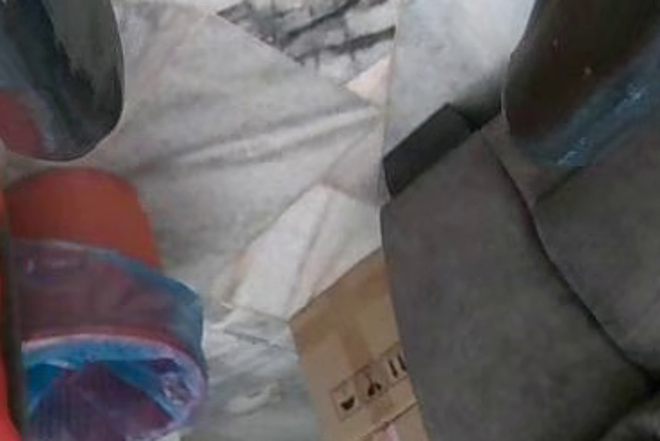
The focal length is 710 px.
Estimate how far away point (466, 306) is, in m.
0.76
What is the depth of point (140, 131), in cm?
85.6
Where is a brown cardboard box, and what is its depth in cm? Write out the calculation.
Pixel: (346, 334)
Edges: (335, 283), (369, 433)
Span in pixels = √((369 − 335)² + (433 − 283)²) = 154 px
True span ≈ 23.4 cm
Depth = focal length × true span / span in pixels = 710 × 23.4 / 154 = 107.9 cm
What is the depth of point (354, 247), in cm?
110.8
